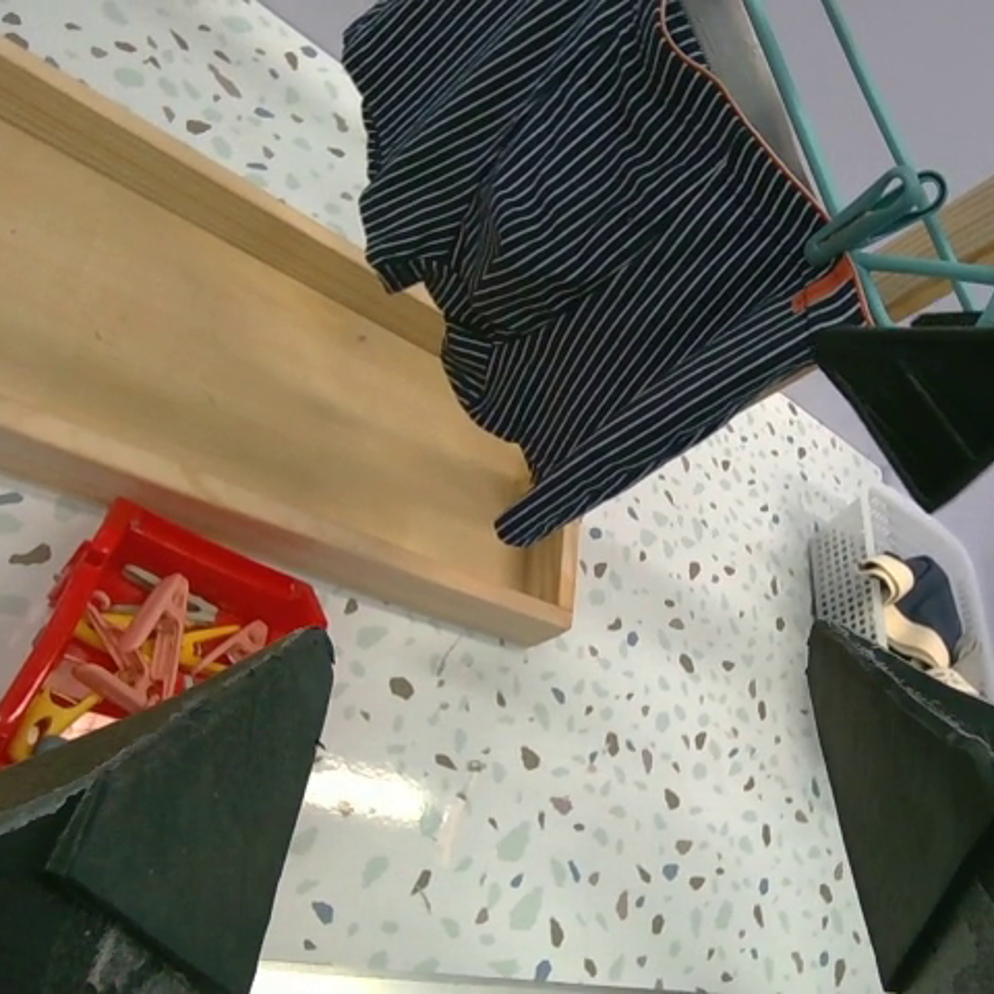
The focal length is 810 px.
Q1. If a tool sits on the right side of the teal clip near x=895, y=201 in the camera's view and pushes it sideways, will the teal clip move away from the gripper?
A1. no

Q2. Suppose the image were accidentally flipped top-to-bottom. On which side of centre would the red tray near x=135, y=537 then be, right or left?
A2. left

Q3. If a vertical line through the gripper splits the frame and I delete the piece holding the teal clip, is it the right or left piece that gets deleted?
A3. right

